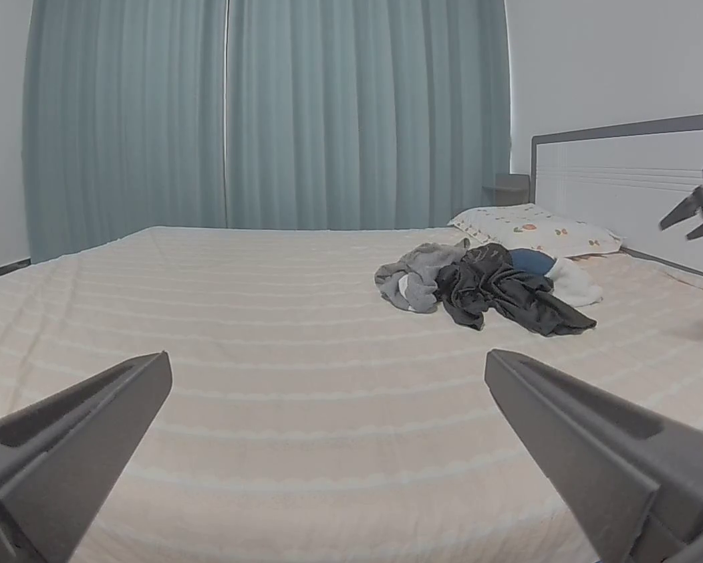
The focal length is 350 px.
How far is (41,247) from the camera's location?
1967mm

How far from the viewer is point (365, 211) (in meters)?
1.946

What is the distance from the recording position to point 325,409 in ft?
1.521

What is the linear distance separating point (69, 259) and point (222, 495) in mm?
1071

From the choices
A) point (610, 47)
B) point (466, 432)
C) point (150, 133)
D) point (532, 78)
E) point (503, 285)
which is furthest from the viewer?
point (150, 133)

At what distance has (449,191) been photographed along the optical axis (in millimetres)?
1943

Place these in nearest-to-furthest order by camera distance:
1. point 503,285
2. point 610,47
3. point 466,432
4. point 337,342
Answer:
1. point 466,432
2. point 337,342
3. point 503,285
4. point 610,47

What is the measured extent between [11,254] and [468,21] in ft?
11.364

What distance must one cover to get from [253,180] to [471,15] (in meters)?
1.645

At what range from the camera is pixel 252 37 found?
158.0 cm

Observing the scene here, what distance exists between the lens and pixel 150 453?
35.2cm

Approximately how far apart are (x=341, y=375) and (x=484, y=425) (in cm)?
21.5

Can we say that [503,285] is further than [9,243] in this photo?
No

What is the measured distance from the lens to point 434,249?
2.717 feet

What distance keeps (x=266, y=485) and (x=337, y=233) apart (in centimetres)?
134.5

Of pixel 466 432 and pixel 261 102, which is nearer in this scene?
pixel 466 432

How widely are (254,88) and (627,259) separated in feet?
6.297

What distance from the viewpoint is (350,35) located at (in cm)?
160.5

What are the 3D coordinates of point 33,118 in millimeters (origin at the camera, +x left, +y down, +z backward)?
(2247, -1004, -1649)

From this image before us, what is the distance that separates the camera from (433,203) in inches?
77.18

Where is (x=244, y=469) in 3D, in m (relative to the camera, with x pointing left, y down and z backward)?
(0.110, 0.208, -0.357)

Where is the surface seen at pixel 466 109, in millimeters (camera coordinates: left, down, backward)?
(-690, -960, -1786)

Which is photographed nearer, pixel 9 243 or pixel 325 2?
pixel 325 2
